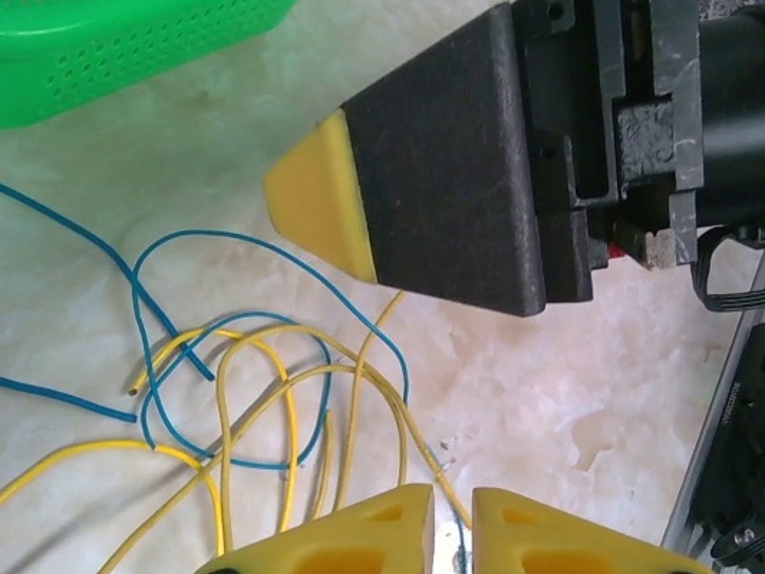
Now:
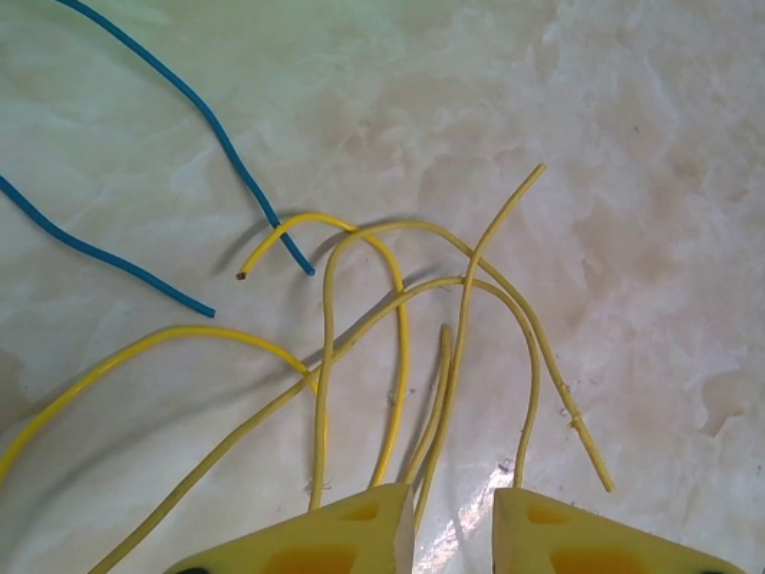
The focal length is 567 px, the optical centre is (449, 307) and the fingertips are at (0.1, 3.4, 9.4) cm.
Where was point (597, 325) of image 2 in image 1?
[469, 386]
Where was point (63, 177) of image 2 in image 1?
out of view
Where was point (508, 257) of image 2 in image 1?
[381, 340]
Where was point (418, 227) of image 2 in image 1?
[297, 328]
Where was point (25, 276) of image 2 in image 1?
out of view
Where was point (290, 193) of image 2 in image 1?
[179, 308]
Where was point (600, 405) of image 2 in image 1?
[477, 456]
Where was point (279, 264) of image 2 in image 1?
[174, 371]
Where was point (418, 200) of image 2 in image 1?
[295, 299]
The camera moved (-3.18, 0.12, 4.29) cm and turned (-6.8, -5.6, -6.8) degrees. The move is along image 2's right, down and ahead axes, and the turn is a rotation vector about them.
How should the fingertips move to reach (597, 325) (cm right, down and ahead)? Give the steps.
In image 1: (469, 386)
Lens distortion: small
Corrected for the turn = (469, 386) rotated by (6.8, 5.6, 6.8) degrees = (519, 324)
Disparity in x = 519 − 597 = -78 px
Pixels from centre = 519 − 449 = 70 px
Depth = (focal length × move right − pixels from centre × move ahead) / disparity = (567 × (-3.18) − 70 × 4.29) / (-78) = (-1803.06 − 300.3) / (-78) = -2103.36 / (-78) = 27.0 cm
Right of the camera = (x − centre x) × depth / focal length = (597 − 449) × 27.0 / 567 = 7.0 cm
Down from the camera = (y − centre y) × depth / focal length = (325 − 307) × 27.0 / 567 = 0.9 cm
Offset = (right, down, depth) − fingertips = (7.0, 0.9, 27.0) − (0.1, 3.4, 9.4) = (6.9, -2.5, 17.6) cm
Would closing now pinch that exact spot? no
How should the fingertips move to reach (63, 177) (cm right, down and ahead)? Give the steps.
In image 1: out of view, so can't triangulate
Estimated depth ≈ 17.7 cm
Right of the camera ≈ -12.2 cm
Down from the camera ≈ -4.1 cm
Offset = (right, down, depth) − fingertips = (-12.2, -4.1, 17.7) − (0.1, 3.4, 9.4) = (-12.3, -7.5, 8.3) cm
Would closing now pinch that exact spot? no
